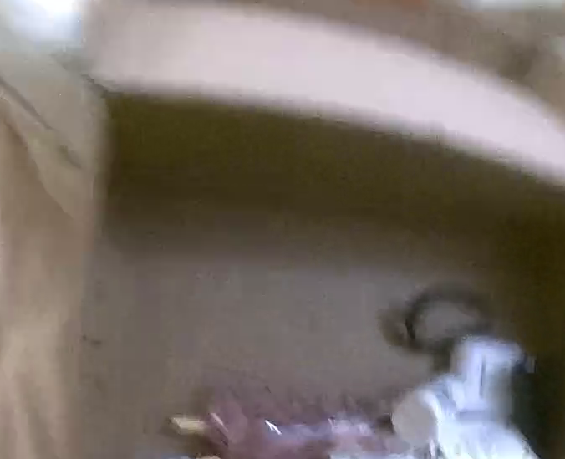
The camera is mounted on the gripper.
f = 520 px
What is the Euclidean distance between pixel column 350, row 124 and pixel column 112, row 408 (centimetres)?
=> 17.1 cm
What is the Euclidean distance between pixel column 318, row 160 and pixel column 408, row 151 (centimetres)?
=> 4.0 cm
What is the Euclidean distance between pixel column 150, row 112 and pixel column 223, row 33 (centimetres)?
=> 7.5 cm
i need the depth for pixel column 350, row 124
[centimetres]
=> 19.2 cm
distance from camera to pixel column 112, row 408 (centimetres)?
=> 23.1 cm
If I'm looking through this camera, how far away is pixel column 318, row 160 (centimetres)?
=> 22.9 cm
